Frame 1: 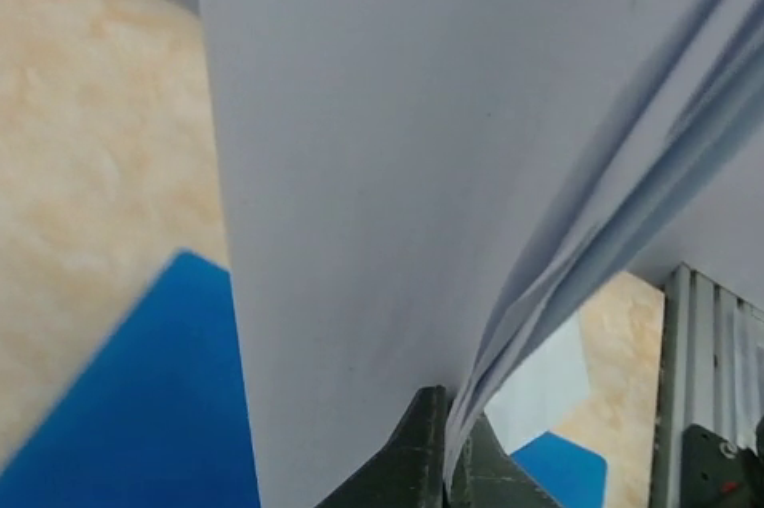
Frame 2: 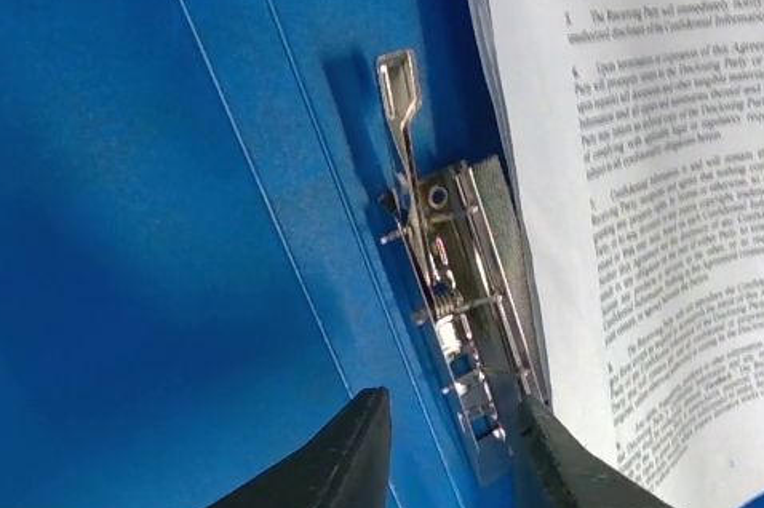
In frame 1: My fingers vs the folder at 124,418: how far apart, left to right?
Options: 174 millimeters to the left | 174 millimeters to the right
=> 174 millimeters to the left
